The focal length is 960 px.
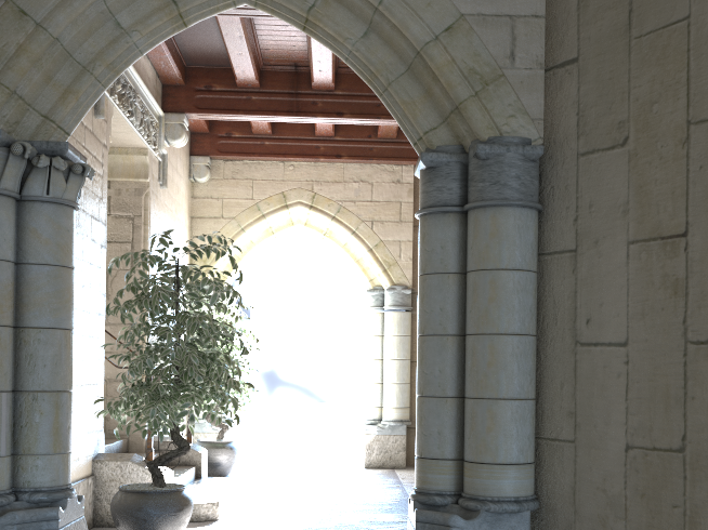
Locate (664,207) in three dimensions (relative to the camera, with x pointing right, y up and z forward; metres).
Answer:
(0.99, 0.18, 3.07)

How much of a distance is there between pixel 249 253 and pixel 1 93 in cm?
598

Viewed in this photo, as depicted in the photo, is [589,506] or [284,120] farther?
[284,120]

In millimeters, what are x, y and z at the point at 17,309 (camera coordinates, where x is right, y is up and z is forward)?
(-1220, -167, 3540)

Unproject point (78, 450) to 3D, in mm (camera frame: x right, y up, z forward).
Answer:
(-1500, -1010, 5207)

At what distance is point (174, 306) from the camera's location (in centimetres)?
476

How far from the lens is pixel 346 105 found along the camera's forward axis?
7809mm

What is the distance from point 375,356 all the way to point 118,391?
2971 mm

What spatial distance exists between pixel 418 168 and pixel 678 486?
1.55 metres

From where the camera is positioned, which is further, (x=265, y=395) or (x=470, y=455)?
(x=265, y=395)

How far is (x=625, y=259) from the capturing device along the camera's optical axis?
319cm

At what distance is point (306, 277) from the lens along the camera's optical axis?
11.1 metres

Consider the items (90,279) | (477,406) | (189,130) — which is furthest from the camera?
(189,130)

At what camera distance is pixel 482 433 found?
11.1 ft

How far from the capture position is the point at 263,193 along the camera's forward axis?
9350 millimetres

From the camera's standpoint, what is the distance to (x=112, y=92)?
5.98m

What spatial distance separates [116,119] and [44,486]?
3.45 meters

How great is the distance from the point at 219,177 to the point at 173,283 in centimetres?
454

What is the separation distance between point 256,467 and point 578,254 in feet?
20.3

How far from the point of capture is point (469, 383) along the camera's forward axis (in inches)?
136

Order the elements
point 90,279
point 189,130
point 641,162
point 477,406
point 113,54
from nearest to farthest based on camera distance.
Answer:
point 641,162
point 477,406
point 113,54
point 90,279
point 189,130

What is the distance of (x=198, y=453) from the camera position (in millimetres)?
7056

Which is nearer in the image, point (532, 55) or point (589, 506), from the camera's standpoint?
point (589, 506)
